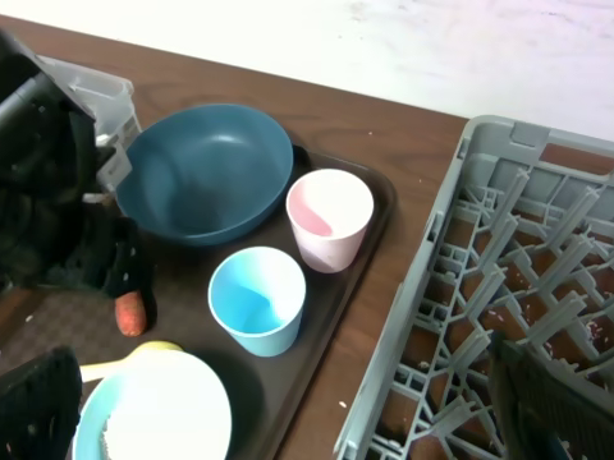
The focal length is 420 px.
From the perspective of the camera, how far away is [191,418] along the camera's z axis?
0.333 m

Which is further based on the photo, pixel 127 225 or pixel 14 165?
pixel 127 225

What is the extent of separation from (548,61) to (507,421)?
47.6cm

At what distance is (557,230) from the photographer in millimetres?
417

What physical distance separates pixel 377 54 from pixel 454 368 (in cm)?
38.2

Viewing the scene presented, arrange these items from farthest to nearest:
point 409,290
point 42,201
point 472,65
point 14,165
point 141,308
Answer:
point 472,65
point 141,308
point 409,290
point 42,201
point 14,165

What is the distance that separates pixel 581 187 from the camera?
41.4cm

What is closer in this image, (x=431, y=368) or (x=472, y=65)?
(x=431, y=368)

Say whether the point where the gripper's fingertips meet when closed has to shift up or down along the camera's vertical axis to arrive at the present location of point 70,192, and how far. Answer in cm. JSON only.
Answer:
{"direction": "up", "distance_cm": 5.9}

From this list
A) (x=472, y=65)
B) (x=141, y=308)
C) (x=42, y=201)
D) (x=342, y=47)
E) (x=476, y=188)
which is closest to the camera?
(x=42, y=201)

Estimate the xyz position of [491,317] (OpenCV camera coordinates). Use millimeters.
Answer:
(165, 78, 384)

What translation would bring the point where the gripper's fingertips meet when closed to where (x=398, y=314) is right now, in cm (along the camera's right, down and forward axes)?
(7.0, 2.5, 20.0)

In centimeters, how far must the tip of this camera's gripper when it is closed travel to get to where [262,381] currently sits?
28.6

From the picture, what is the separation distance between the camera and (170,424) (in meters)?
0.338

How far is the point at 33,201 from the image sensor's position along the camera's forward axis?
0.256 m

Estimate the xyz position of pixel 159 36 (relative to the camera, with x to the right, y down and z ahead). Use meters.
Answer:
(-0.243, -0.318, 0.661)

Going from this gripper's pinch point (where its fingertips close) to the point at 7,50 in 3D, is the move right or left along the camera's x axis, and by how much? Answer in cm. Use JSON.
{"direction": "left", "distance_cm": 14.4}

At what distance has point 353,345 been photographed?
0.378 metres

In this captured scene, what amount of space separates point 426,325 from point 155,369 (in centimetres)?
23.7

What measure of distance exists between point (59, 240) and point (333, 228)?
242mm

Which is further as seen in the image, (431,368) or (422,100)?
(422,100)

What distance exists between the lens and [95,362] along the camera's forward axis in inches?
14.74

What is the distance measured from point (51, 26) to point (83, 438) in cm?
77.6

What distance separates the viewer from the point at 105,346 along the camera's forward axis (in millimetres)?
382

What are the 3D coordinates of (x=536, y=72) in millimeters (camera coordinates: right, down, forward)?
(250, -173, 470)

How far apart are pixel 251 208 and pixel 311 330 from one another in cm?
15.6

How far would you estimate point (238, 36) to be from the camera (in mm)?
595
